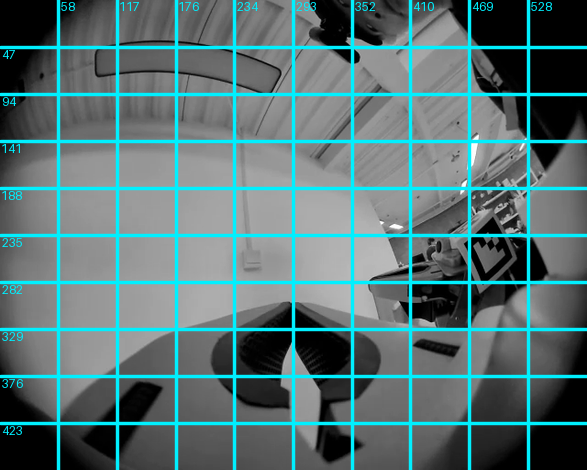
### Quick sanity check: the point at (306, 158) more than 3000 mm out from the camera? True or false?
false

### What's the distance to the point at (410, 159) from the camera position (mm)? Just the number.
1722

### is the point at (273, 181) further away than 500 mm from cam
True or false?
true

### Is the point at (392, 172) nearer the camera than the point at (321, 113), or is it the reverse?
point at (321, 113)

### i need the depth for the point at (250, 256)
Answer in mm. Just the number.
614

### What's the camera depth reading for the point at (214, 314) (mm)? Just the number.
469

